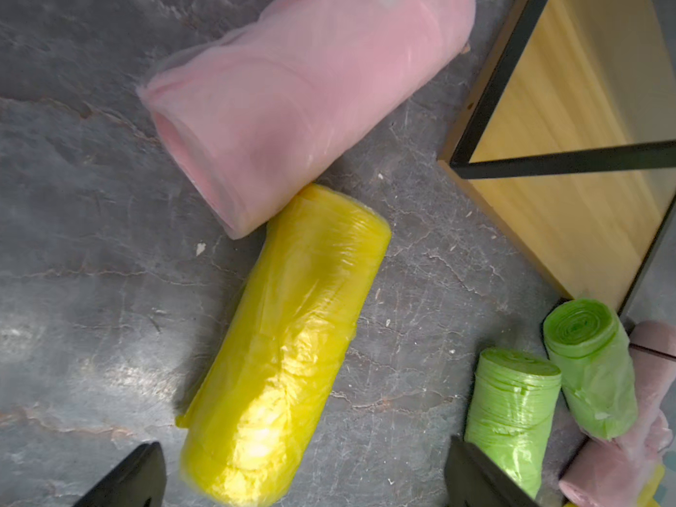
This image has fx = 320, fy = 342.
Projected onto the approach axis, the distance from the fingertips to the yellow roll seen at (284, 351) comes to 4.4 cm.
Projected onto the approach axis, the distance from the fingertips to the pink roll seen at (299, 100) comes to 6.4 cm.
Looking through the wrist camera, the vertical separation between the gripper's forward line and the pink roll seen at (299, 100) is 9.0 cm up.
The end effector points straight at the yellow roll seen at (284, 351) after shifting 0.7 cm left and 0.4 cm up.
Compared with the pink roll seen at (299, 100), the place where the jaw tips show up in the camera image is lower.
